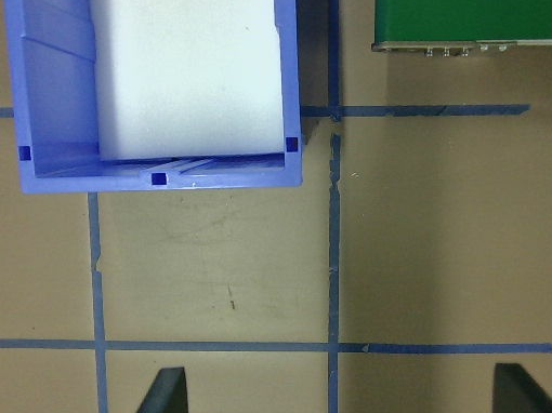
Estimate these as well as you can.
I need to know: is the spot at pixel 377,30 over 30 cm from the camera?
(1) Yes (2) No
-> (1) Yes
Tell me the distance from the viewpoint to the spot at pixel 181,35.
(1) 45.2 cm (2) 23.8 cm
-> (1) 45.2 cm
Where along the depth axis is the spot at pixel 341,260, counting from the camera?
(1) 50.0 cm (2) 24.6 cm
-> (1) 50.0 cm
